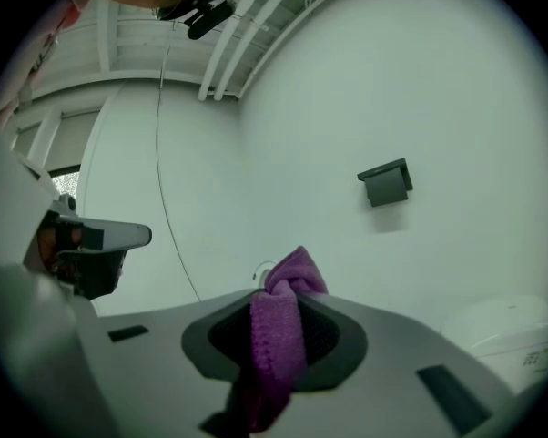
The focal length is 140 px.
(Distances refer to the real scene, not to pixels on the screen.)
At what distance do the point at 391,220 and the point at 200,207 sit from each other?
125.0 centimetres

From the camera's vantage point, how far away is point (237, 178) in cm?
131.3

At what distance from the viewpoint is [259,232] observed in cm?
126.7

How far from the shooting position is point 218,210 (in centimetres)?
114.3

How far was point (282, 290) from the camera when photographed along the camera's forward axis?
0.321ft

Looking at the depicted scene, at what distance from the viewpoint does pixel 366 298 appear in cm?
53.9

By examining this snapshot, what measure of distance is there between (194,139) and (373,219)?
5.050ft

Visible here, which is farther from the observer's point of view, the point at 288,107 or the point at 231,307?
the point at 288,107

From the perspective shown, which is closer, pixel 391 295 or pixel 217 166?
pixel 391 295

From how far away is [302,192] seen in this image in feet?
2.70

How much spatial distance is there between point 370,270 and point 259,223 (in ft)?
3.08

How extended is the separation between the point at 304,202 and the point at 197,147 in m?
1.12

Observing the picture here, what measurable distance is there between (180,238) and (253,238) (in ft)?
2.07

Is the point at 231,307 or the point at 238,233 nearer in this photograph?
the point at 231,307

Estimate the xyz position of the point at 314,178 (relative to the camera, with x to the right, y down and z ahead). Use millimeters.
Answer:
(229, -233, 743)

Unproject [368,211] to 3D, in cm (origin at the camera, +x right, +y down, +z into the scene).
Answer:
(41.1, -3.2, 53.0)

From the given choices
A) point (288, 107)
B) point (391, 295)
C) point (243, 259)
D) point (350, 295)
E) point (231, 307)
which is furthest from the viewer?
point (243, 259)

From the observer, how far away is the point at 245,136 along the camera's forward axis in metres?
1.35

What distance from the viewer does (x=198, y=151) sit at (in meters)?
1.12

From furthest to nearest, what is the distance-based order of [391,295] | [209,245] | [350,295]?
[209,245]
[350,295]
[391,295]

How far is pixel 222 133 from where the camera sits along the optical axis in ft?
4.28

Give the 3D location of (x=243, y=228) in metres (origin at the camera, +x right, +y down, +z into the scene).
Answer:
(-0.283, 0.084, 1.253)

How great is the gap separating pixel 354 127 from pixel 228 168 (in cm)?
112.3
